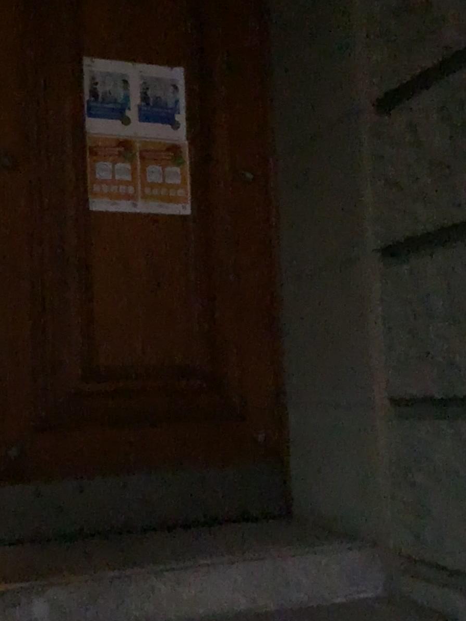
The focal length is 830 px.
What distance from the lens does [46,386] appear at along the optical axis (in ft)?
9.91

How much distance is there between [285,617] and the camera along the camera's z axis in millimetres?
2376

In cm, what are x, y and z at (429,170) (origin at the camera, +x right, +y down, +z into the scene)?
(60, -43, 260)

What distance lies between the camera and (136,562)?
2534mm

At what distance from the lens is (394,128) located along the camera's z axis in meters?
2.77

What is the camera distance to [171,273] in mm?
3282

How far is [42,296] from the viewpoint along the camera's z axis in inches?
120

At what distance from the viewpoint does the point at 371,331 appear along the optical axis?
2850 millimetres

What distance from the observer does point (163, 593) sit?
2431mm

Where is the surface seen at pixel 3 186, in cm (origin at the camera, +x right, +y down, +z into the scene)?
(-86, -46, 308)

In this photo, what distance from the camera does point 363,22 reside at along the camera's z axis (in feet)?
9.60

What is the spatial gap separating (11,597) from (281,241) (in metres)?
1.76

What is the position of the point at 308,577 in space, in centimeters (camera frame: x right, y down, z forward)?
(24, 83, 260)

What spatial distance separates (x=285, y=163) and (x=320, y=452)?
114cm

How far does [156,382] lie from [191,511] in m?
0.51

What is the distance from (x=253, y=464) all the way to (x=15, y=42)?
1896 millimetres

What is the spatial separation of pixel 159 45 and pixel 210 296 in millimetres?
1038

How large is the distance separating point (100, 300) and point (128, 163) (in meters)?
0.56
